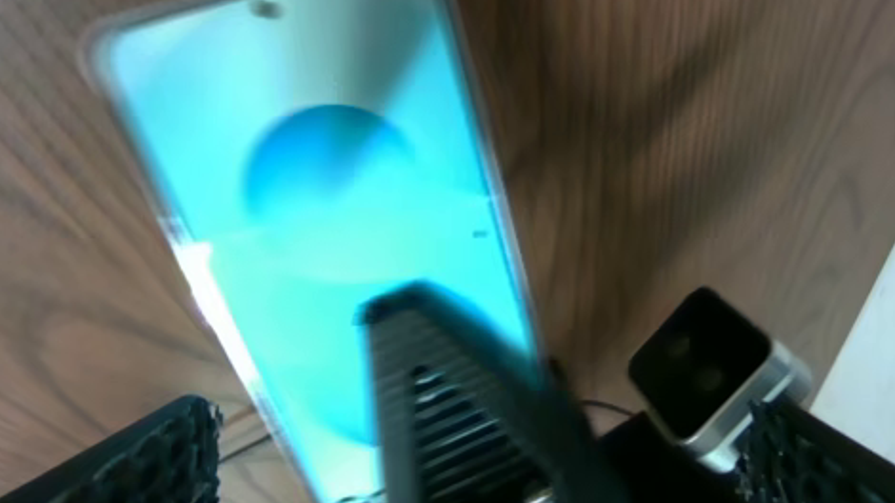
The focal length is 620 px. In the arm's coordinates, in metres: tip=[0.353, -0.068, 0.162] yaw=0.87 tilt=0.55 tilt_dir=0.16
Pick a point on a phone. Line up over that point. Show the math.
Phone: at (288, 82)
Spot straight below the gripper: (363, 197)
Offset right in the image ≈ -0.008 m
Offset up in the image ≈ 0.023 m
Image right, in the arm's axes = (cos(yaw), sin(yaw)) = (cos(0.87), sin(0.87)) = (0.645, 0.764)
Image up, in the arm's axes = (-sin(yaw), cos(yaw)) = (-0.764, 0.645)
Move = offset right × image right + offset up × image up = -0.008 × (0.645, 0.764) + 0.023 × (-0.764, 0.645) = (-0.023, 0.009) m
Target = tip + move = (0.353, -0.068) + (-0.023, 0.009) = (0.330, -0.059) m
Distance to move = √((-0.023)² + 0.009²) = 0.025 m
Lined up before moving (within 0.02 m)? 0.025 ≥ 0.02, so no
